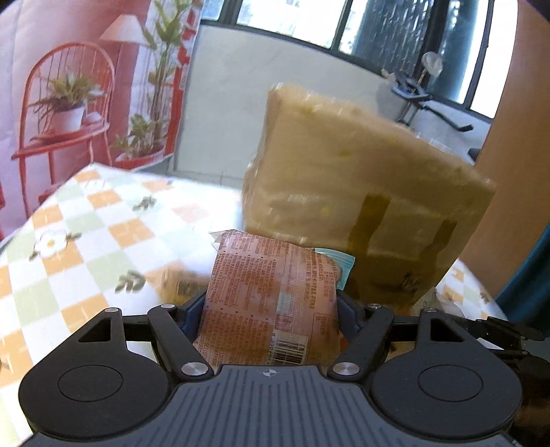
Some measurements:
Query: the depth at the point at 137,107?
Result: That's 92.6 cm.
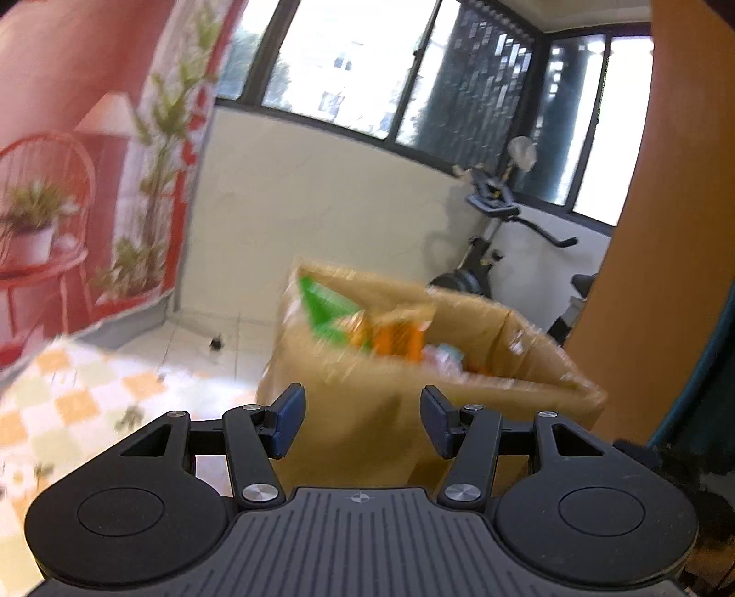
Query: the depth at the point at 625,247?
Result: That's 52.3 cm.
